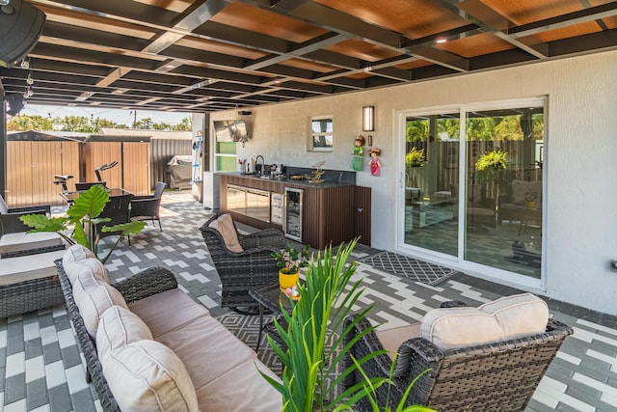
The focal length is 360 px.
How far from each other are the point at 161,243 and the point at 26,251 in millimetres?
2410

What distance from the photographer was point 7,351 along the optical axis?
3025 millimetres

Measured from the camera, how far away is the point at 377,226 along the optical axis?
6.21 meters

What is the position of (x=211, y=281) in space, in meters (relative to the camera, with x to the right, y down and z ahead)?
(-1.26, 0.98, 4.70)

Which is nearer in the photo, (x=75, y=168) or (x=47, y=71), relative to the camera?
(x=47, y=71)

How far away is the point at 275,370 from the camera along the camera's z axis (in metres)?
2.84

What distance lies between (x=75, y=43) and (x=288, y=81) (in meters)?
3.00

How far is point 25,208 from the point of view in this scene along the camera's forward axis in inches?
240

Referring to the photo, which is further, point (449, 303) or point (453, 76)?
point (453, 76)

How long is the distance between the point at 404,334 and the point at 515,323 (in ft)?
2.79

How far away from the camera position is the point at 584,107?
3869 mm

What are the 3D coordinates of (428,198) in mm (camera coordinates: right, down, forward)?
(1873, -120, 5633)

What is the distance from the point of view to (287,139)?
7973 millimetres

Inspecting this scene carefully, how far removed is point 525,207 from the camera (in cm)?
454

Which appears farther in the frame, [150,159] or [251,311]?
[150,159]

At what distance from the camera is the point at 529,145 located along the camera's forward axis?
14.5 ft

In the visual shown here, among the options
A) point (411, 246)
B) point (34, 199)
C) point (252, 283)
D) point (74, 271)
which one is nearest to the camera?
point (74, 271)

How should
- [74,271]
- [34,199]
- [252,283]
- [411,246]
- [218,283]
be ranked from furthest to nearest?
[34,199], [411,246], [218,283], [252,283], [74,271]

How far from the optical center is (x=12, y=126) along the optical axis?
62.1 ft

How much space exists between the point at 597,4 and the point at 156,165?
1455cm

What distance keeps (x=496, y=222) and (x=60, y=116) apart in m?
26.7

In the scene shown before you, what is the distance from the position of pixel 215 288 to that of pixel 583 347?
3.81m

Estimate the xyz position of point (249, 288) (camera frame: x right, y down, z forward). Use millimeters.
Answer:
(-585, 818, 3562)
